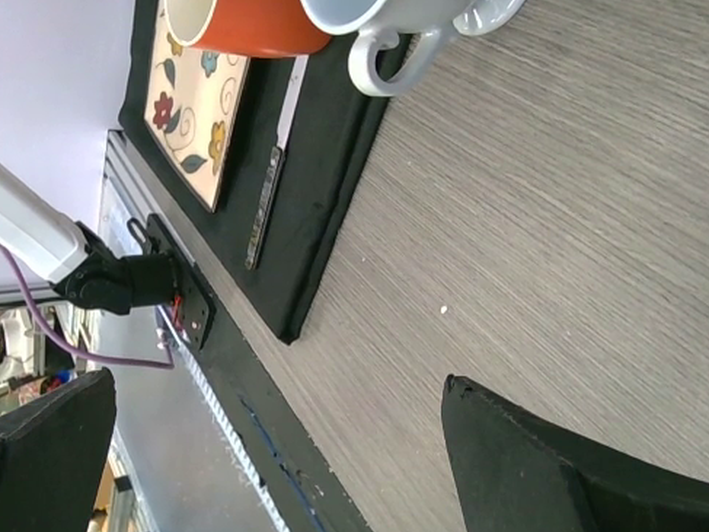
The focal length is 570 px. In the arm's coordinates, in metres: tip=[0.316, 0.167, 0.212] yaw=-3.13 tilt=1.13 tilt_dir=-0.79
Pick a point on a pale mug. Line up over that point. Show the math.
Pale mug: pixel (380, 3)
Going straight down, the gripper lands at: (637, 320)
Error right in the picture ≈ -0.072 m
Error up in the picture ≈ 0.135 m
Picture right, in the arm's axes = (cos(yaw), sin(yaw)) = (cos(-3.13), sin(-3.13)) = (-1.000, -0.012)
Picture up, in the arm's axes = (-sin(yaw), cos(yaw)) = (0.012, -1.000)
Move = error right × picture right + error up × picture up = -0.072 × (-1.000, -0.012) + 0.135 × (0.012, -1.000) = (0.074, -0.134) m
Goal = tip + move = (0.316, 0.167) + (0.074, -0.134) = (0.390, 0.033) m
Distance to move = √(0.074² + (-0.134)²) = 0.153 m
Already lined up (within 0.02 m)? 0.153 ≥ 0.02, so no
